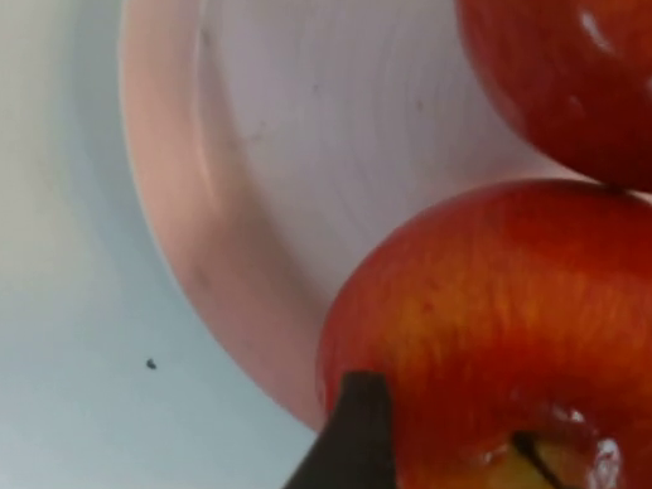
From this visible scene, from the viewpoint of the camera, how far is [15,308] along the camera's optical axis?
0.210 metres

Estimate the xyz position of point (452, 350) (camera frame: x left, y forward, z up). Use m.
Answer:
(-0.019, 0.112, -0.016)

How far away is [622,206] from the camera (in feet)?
0.395

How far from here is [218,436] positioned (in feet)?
0.677

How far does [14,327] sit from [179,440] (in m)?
0.055

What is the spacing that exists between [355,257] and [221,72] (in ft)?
0.181

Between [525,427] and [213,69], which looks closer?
[525,427]

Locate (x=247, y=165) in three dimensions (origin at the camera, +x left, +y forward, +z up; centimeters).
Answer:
(1.9, 19.0, 1.9)

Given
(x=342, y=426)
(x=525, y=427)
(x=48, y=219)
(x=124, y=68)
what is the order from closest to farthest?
(x=342, y=426) → (x=525, y=427) → (x=124, y=68) → (x=48, y=219)

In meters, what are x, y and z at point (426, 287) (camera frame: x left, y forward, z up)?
(-0.016, 0.118, -0.007)

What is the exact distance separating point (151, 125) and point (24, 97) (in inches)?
1.65

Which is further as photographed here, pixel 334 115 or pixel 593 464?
pixel 334 115

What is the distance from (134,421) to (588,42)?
15.6cm

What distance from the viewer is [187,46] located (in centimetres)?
18.3

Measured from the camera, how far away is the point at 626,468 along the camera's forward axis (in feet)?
0.351

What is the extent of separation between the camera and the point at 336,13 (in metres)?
0.181

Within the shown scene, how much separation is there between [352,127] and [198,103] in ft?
0.123

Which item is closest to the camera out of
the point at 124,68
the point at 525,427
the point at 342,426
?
the point at 342,426

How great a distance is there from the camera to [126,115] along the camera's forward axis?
178 millimetres

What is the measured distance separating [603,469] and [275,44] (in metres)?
0.122

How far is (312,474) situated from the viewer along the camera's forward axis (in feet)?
0.256

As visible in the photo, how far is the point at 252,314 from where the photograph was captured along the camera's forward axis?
0.622 ft

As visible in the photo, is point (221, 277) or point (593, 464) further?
point (221, 277)
